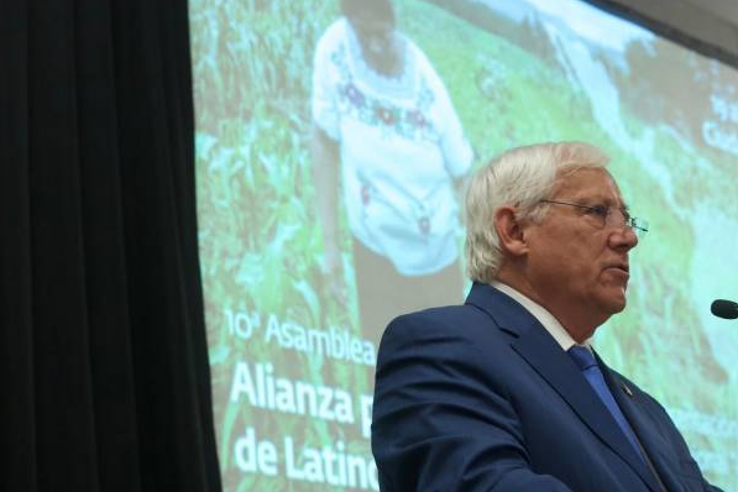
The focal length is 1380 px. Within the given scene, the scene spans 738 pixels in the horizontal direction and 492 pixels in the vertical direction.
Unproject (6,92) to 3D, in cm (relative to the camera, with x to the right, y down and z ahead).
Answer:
(-82, -35, 315)

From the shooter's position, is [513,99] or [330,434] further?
[513,99]

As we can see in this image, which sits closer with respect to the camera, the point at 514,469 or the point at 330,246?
the point at 514,469

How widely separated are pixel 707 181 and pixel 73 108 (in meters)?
2.92

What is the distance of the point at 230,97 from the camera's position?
372cm

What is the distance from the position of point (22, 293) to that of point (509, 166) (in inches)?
50.5

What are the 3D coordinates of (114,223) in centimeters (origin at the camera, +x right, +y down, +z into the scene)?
(-61, -5, 331)

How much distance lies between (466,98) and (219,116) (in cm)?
102

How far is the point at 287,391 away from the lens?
11.7 feet

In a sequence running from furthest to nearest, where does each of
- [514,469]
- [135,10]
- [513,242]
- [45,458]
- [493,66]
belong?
[493,66] > [135,10] > [45,458] > [513,242] > [514,469]

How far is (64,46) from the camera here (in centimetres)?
336

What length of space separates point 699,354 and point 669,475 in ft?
10.1

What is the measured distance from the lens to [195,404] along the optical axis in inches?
129

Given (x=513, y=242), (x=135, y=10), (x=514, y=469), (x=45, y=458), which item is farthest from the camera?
(x=135, y=10)

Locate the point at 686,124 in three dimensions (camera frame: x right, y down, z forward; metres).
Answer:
(1.25, -0.48, 5.39)

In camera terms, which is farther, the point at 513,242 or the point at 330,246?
the point at 330,246

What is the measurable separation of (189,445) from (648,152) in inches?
99.6

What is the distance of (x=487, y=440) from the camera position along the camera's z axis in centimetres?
165

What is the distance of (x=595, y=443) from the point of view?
185cm

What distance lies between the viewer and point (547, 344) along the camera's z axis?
1941mm

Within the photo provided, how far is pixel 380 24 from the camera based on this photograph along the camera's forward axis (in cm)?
420

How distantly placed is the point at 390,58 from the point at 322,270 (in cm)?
78

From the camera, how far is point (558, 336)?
6.66 ft
